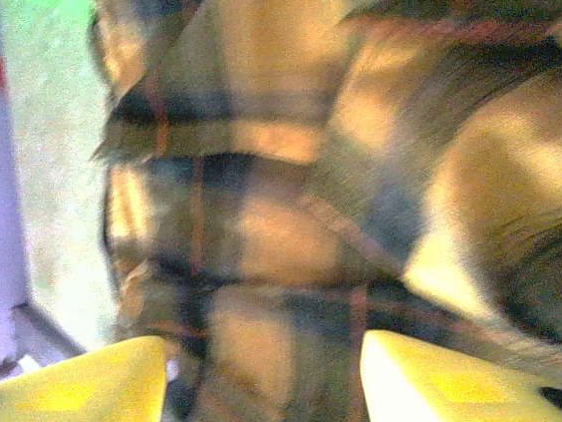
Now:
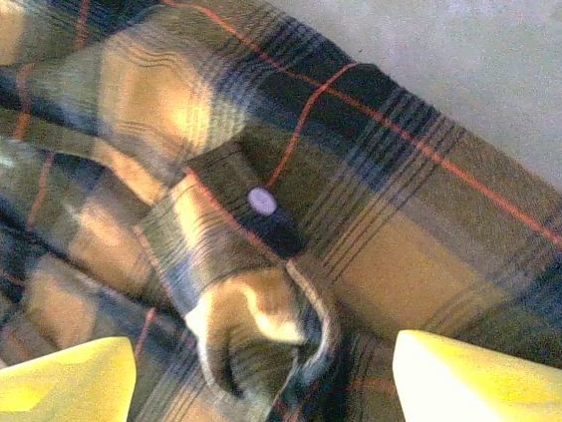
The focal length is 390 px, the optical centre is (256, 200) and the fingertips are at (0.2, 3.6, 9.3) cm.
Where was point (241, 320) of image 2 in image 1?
[514, 191]
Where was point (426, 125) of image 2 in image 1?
out of view
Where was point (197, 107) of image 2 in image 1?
[327, 0]
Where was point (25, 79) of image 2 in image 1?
[153, 82]
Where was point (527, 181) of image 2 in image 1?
out of view
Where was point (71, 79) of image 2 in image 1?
[191, 52]
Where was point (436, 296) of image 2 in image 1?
out of view
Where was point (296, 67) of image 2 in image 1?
out of view
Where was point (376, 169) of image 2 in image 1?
out of view
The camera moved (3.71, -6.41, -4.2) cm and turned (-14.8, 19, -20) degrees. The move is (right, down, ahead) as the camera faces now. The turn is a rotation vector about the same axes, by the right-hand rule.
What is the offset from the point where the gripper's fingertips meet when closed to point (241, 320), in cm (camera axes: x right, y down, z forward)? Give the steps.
Same point in image 1: (514, 191)
Lens distortion: small
Without the rotation = (514, 191) rotated by (14.8, -19, 20) degrees = (366, 155)
Shift in y = 155 − 320 = -165 px
Pixels from centre = 155 − 200 = -45 px
Depth = (focal length × move down − pixels from centre × move ahead) ÷ shift = (390 × (-6.41) − (-45) × (-4.2)) ÷ (-165) = (-2499.9 − 189) ÷ (-165) = -2688.9 ÷ (-165) = 16.3 cm
Right of the camera = (x − centre x) × depth ÷ focal length = (241 − 256) × 16.3 ÷ 390 = -0.6 cm
Down from the camera = (y − centre y) × depth ÷ focal length = (320 − 200) × 16.3 ÷ 390 = 5.0 cm
From the fingertips = (right, down, depth) − fingertips = (-0.6, 5.0, 16.3) − (0.2, 3.6, 9.3) = (-0.8, 1.4, 7.0) cm
Between the fingers? no
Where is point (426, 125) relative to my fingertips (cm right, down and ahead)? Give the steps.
Same point in image 1: out of view, so can't triangulate
Depth by eye ≈ 12.7 cm
Right of the camera = (x − centre x) × depth ÷ focal length = (426 − 256) × 12.7 ÷ 390 = 5.5 cm
Down from the camera = (y − centre y) × depth ÷ focal length = (125 − 200) × 12.7 ÷ 390 = -2.4 cm
From the fingertips = (right, down, depth) − fingertips = (5.5, -2.4, 12.7) − (0.2, 3.6, 9.3) = (5.3, -6.0, 3.4) cm
Between the fingers? no
